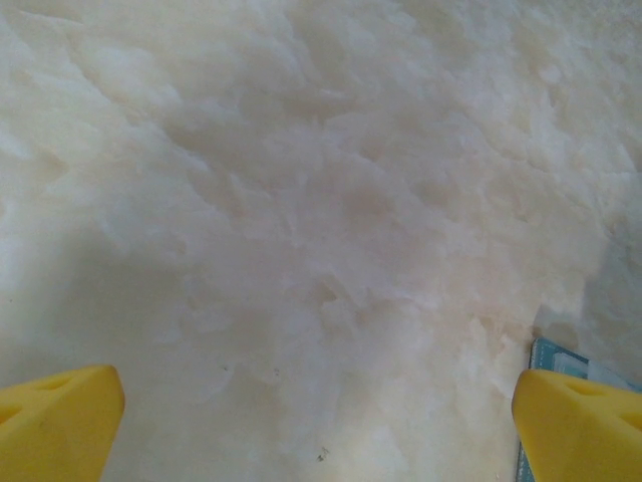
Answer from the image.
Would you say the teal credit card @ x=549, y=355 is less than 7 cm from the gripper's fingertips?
no
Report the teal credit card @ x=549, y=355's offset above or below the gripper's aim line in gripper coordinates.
down by 7.9 cm
